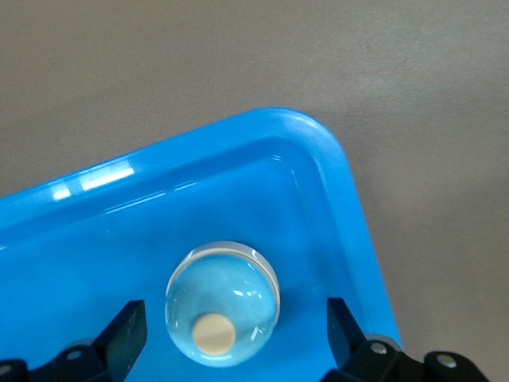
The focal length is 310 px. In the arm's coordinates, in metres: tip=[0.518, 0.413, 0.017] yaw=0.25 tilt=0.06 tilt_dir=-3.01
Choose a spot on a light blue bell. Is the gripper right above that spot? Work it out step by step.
Light blue bell: at (222, 302)
Going straight down, the gripper lands at: (235, 304)
Offset right in the image ≈ -0.005 m
Offset up in the image ≈ 0.009 m
Image right, in the arm's axes = (cos(yaw), sin(yaw)) = (cos(0.25), sin(0.25)) = (0.969, 0.247)
Image up, in the arm's axes = (-sin(yaw), cos(yaw)) = (-0.247, 0.969)
Move = offset right * image right + offset up * image up = -0.005 * (0.969, 0.247) + 0.009 * (-0.247, 0.969) = (-0.007, 0.007) m
Target = tip + move = (0.518, 0.413) + (-0.007, 0.007) = (0.511, 0.420) m
Distance to move = sqrt((-0.007)^2 + 0.007^2) = 0.010 m
Lined up (within 0.02 m)? 0.010 < 0.02, so yes
